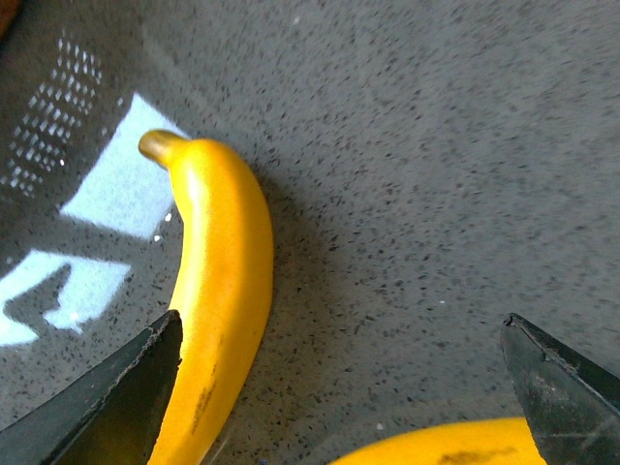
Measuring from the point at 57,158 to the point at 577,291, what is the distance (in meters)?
0.266

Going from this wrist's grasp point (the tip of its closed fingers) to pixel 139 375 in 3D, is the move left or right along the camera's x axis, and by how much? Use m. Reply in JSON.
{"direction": "left", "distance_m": 0.042}

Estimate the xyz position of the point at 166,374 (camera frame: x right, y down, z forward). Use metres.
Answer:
(-0.033, 0.032, 0.089)

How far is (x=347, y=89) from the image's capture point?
19.1 centimetres

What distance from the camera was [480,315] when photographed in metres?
0.161

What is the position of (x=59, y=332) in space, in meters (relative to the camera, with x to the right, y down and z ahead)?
(-0.127, 0.049, 0.194)

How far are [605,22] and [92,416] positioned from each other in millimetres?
242

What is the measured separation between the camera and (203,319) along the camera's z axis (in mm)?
141

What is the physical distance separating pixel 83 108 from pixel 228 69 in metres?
0.087

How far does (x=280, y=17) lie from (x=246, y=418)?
0.662ft

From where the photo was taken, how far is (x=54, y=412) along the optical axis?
0.209ft

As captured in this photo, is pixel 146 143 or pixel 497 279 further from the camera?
pixel 146 143

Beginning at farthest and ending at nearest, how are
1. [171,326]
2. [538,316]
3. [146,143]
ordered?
[146,143] → [538,316] → [171,326]

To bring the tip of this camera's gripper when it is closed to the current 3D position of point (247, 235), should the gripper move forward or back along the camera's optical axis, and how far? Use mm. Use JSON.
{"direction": "forward", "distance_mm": 52}

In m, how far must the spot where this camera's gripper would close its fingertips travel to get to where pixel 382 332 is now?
0.073

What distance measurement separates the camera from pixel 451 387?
0.158m

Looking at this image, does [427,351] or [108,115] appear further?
[108,115]

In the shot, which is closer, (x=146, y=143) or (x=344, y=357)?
(x=344, y=357)

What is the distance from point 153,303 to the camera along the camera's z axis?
0.617 ft

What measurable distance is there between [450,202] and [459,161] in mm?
20

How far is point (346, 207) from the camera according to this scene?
0.180 meters

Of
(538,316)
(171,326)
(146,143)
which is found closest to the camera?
(171,326)

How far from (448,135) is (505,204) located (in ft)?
0.134

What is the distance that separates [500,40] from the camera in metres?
0.183

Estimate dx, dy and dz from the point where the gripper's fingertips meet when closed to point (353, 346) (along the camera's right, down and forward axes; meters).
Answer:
(0.011, 0.025, 0.067)

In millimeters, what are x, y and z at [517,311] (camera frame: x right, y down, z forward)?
(86, 31, 159)

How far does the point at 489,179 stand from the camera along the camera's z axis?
17.1cm
